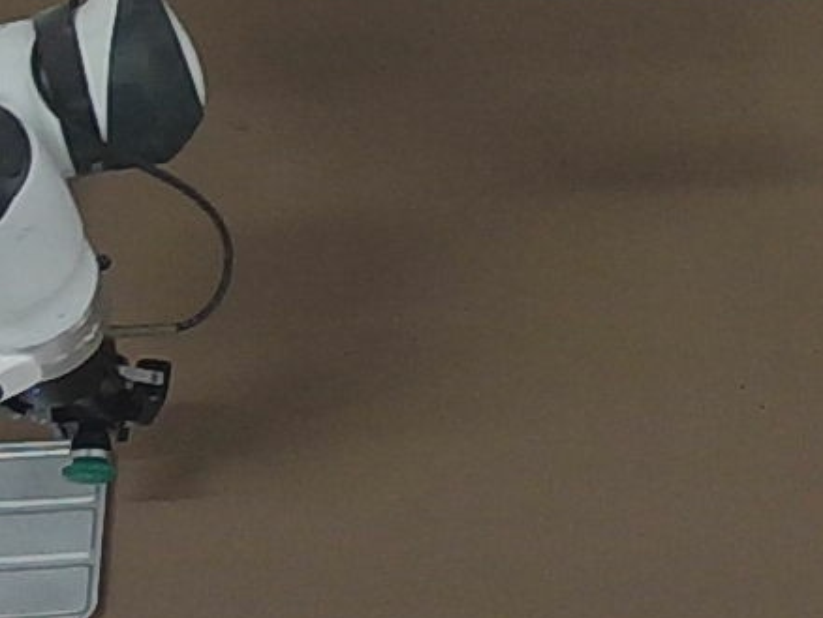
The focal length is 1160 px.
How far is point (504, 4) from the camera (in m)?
1.231
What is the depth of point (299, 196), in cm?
108.0
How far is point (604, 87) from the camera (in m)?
1.166
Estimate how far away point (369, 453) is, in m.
0.929
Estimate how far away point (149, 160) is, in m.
0.681
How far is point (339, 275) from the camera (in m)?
1.026
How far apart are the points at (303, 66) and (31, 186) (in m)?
0.617
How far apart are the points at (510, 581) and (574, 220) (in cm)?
34.3
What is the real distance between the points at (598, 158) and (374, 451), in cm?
37.0
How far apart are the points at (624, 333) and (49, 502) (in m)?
0.493
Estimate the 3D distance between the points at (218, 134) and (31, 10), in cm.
37.8
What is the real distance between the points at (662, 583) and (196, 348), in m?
0.420
